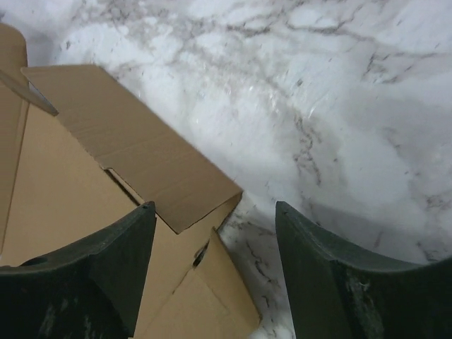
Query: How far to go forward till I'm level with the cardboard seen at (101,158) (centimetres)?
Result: 3.2 cm
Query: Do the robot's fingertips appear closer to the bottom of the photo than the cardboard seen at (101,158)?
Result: Yep
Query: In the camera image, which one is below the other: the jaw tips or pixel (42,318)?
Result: Pixel (42,318)
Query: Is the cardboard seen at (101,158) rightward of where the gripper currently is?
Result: Nope
